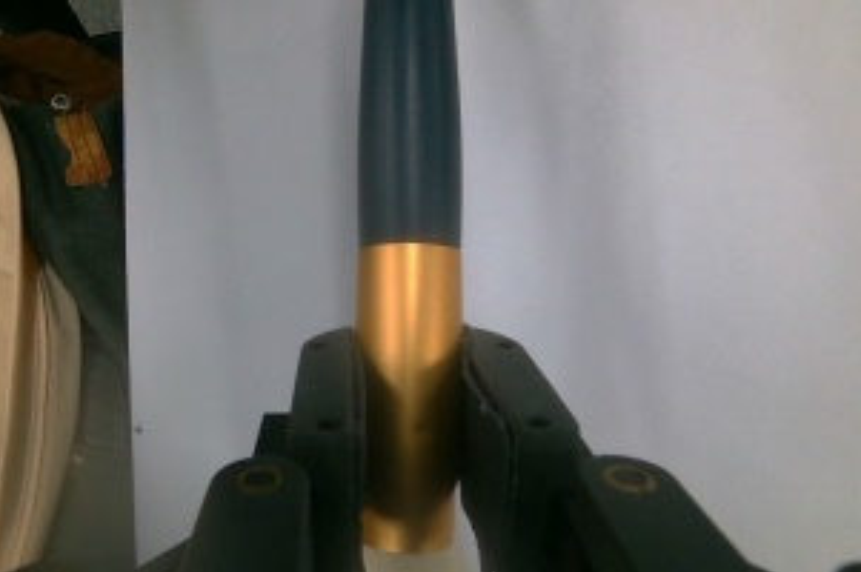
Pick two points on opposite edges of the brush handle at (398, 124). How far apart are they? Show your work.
Physical size ≈ 1.3 cm
Edges: (361, 124), (459, 124)
Apparent size = 459 - 361 = 98 px
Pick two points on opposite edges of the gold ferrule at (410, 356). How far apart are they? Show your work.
Physical size ≈ 4.1 cm
Edges: (410, 244), (410, 550)
Apparent size = 550 - 244 = 306 px
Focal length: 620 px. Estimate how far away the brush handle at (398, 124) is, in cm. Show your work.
Depth = focal length * physical size / apparent size = 620 * 1.3 / 98 = 8.2 cm
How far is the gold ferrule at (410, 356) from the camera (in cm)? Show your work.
Depth = focal length * physical size / apparent size = 620 * 4.1 / 306 = 8.3 cm
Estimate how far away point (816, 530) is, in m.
0.141
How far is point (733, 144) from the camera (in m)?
0.155
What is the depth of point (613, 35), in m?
0.164
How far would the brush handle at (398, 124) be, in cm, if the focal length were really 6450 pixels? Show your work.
Depth = focal length * physical size / apparent size = 6450 * 1.3 / 98 = 85.6 cm
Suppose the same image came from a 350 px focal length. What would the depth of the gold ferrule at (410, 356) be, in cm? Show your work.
Depth = focal length * physical size / apparent size = 350 * 4.1 / 306 = 4.7 cm
